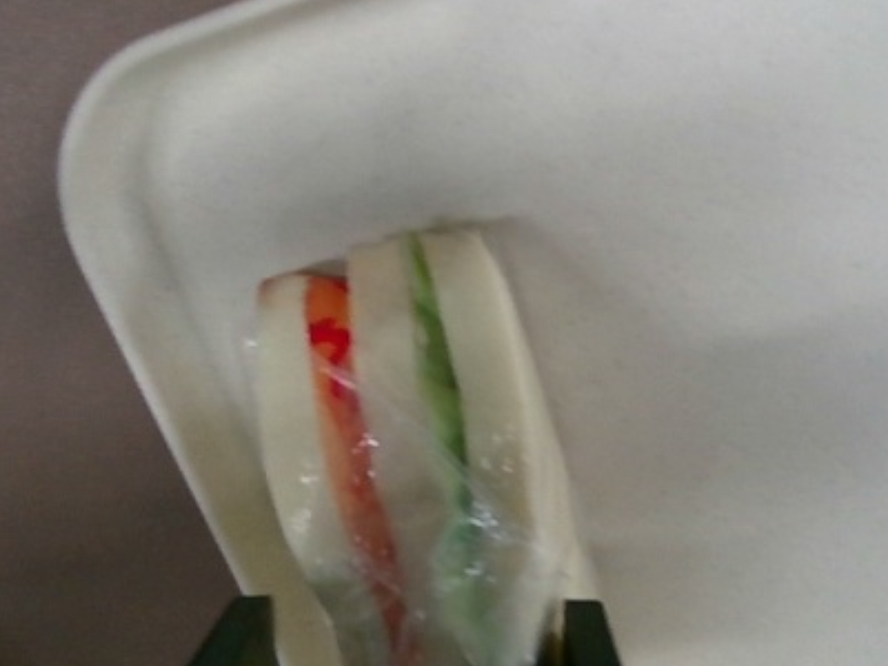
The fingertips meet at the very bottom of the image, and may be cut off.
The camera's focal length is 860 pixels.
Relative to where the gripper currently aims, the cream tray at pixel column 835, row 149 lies 75 mm to the right and 91 mm up.
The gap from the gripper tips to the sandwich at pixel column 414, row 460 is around 40 mm.
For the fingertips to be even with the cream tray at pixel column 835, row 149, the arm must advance 6 mm.
